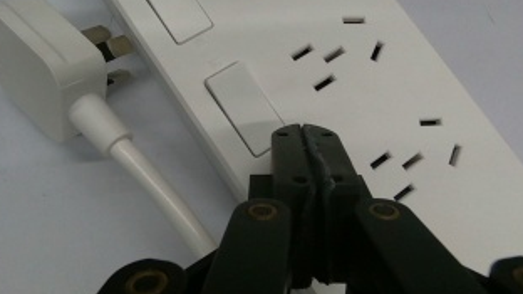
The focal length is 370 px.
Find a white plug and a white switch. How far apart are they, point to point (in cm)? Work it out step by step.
White plug: at (47, 63), depth ≈ 9.7 cm
White switch: at (233, 88), depth ≈ 11.6 cm
Gap across the image ≈ 4.8 cm
Depth gap = 11.6 − 9.7 = 1.9 cm
Total distance = √(gap across the image² + depth gap²) = √(4.8² + 1.9²) = 5.2 cm
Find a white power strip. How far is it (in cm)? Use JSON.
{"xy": [280, 39], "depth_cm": 12.3}
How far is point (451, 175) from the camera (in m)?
0.121
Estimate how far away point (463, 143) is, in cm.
12.4
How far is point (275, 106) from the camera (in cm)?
11.7
